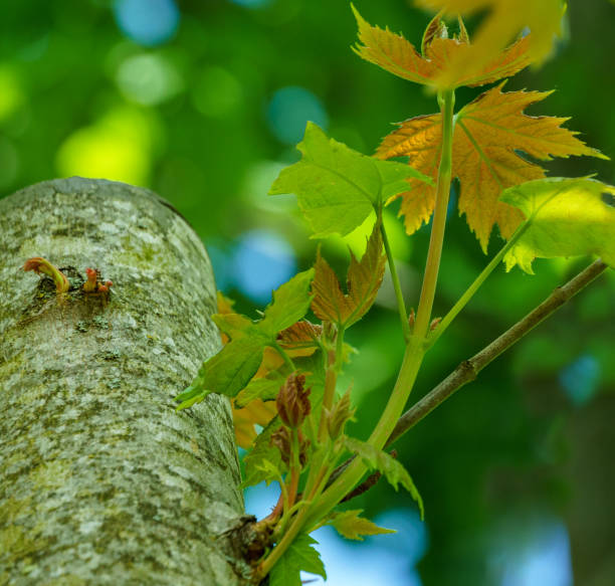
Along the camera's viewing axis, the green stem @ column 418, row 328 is 0.341 m out.
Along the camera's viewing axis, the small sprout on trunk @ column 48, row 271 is 0.381 m out.
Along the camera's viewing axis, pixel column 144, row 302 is 0.389 m out.
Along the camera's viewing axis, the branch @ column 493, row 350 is 0.353 m out.
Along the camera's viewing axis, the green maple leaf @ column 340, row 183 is 0.339 m out.
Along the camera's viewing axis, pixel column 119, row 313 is 0.379 m out.
